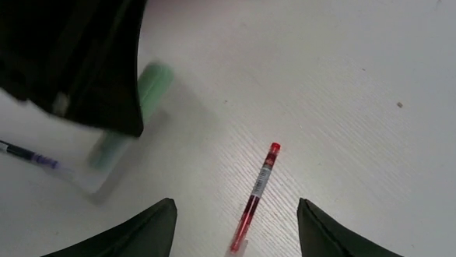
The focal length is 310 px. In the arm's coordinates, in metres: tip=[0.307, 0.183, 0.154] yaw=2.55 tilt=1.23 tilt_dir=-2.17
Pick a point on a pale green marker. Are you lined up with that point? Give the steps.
Pale green marker: pixel (156, 78)
Spot straight below the gripper: (238, 240)
Gap right in the image ≈ -0.074 m
Gap up in the image ≈ 0.132 m
Image right, in the arm's axes = (cos(yaw), sin(yaw)) = (cos(2.55), sin(2.55)) = (-0.830, 0.558)
Image up, in the arm's axes = (-sin(yaw), cos(yaw)) = (-0.558, -0.830)
Move = gap right · image right + gap up · image up = -0.074 · (-0.830, 0.558) + 0.132 · (-0.558, -0.830) = (-0.012, -0.151) m
Goal = tip + move = (0.307, 0.183) + (-0.012, -0.151) = (0.295, 0.032) m
Distance to move = √((-0.012)² + (-0.151)²) = 0.151 m
Lined up (within 0.02 m)? 0.151 ≥ 0.02, so no
